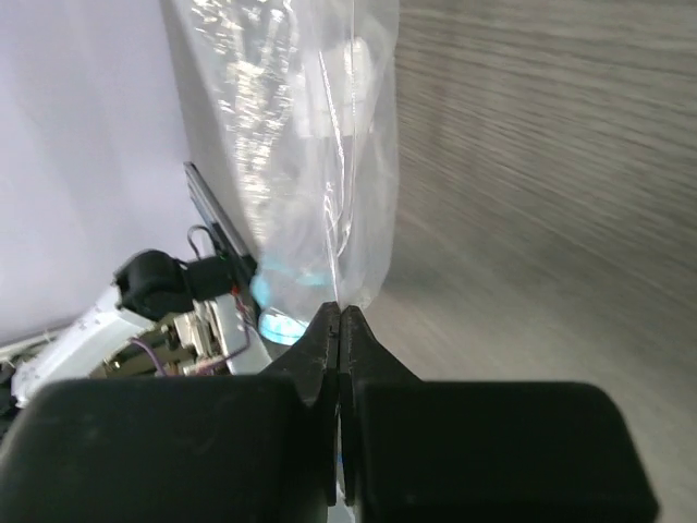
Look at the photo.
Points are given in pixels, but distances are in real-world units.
<question>How far apart, point to point, are pixel x=392, y=243 and pixel x=500, y=173?</question>
<answer>8.3 centimeters</answer>
<question>How far apart, point to point, are pixel x=255, y=328 and pixel x=380, y=56?</question>
<answer>50.8 centimeters</answer>
<question>How far apart, point to point, are pixel x=590, y=461 and pixel x=129, y=235?</question>
<answer>93.1 centimeters</answer>
<question>What's farther from the viewpoint: pixel x=590, y=461 or pixel x=129, y=235?</question>
<answer>Pixel x=129, y=235</answer>
<question>Please tell me the depth of pixel x=500, y=173 as seen from the camera.</question>
<answer>14.6 centimeters</answer>
<question>Give me the range from the camera to pixel x=380, y=56.</question>
<answer>18.2 centimeters</answer>
<question>Please identify which of pixel x=392, y=243 and pixel x=255, y=328 is nearest the camera.</question>
<answer>Pixel x=392, y=243</answer>
<question>Range to pixel x=301, y=63?</question>
<answer>24.5 centimeters</answer>
